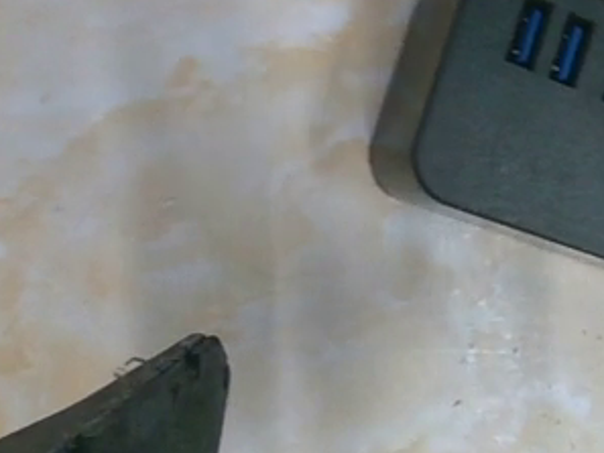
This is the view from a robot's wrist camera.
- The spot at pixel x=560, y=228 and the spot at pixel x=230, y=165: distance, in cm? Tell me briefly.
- Looks like 6.8 centimetres.
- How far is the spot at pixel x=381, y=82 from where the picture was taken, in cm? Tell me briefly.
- It's 18.9 centimetres away.
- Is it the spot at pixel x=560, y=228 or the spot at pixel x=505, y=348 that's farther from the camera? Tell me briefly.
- It would be the spot at pixel x=505, y=348.
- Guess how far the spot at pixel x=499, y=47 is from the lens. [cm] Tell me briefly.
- It's roughly 16.1 centimetres from the lens.
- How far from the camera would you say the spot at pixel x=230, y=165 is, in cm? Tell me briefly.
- Looks like 18.4 centimetres.
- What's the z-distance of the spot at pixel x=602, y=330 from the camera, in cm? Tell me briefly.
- Its depth is about 20.6 centimetres.
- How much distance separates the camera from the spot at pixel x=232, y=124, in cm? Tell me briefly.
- Somewhere near 18.4 centimetres.
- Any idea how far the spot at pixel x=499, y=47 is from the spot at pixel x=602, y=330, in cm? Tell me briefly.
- Close to 8.2 centimetres.
